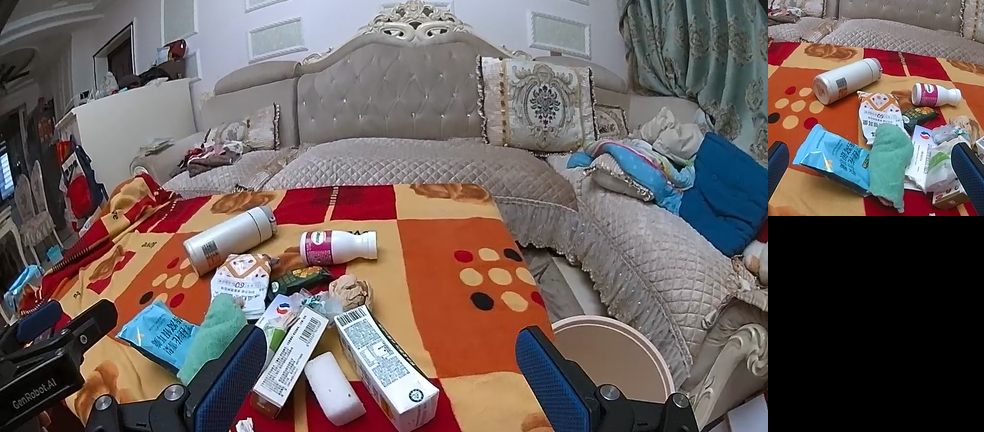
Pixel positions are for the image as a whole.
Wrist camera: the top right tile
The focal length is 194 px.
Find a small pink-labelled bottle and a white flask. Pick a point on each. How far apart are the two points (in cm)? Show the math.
Small pink-labelled bottle: at (934, 94), depth ≈ 39.3 cm
White flask: at (846, 80), depth ≈ 39.5 cm
Offset across the image ≈ 18.7 cm
Depth offset = 39.5 - 39.3 = 0.2 cm
Distance = √(offset across the image² + depth offset²) = √(18.7² + 0.2²) = 18.7 cm
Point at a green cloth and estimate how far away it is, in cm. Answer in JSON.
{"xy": [889, 159], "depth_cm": 23.6}
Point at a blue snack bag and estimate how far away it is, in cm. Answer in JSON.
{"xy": [833, 161], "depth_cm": 21.0}
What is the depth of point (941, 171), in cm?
21.3
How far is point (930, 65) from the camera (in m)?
0.617
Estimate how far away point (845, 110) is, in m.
0.389
